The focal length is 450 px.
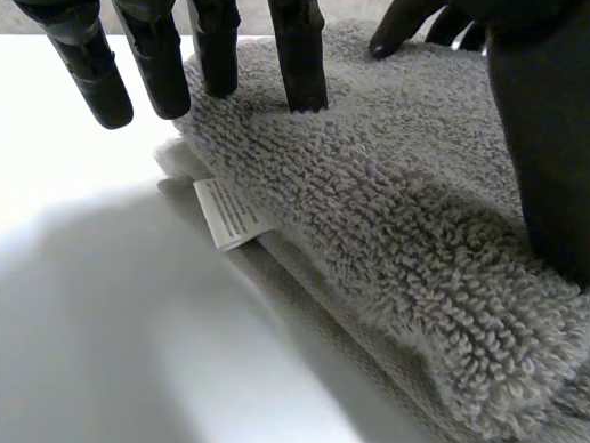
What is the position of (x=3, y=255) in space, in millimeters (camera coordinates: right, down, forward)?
(-133, 15, 205)

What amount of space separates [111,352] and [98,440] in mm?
35

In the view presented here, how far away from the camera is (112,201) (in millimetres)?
247

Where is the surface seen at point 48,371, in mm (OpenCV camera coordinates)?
(-88, 54, 159)

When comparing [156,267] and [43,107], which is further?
[43,107]

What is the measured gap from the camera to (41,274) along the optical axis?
0.646ft

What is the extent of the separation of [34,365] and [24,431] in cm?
2.5

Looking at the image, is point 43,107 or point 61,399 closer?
point 61,399

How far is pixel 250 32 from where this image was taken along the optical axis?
0.710m

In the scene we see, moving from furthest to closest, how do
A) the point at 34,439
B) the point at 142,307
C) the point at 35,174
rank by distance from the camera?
the point at 35,174 → the point at 142,307 → the point at 34,439

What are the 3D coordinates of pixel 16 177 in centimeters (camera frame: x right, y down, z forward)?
(-16.0, -2.5, 26.0)

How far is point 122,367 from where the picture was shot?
6.42 inches

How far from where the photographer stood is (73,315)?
0.180 meters

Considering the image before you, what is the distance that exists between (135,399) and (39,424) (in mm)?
30

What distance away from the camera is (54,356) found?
16.4 cm

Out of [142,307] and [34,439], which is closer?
[34,439]

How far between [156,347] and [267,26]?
2.148ft

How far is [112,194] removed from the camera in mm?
253

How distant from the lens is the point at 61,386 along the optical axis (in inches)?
6.09

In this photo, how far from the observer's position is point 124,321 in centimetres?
18.0

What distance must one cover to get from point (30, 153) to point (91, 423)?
204 mm

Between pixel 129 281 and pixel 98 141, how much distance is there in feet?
0.487

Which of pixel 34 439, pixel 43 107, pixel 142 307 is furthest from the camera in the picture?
pixel 43 107
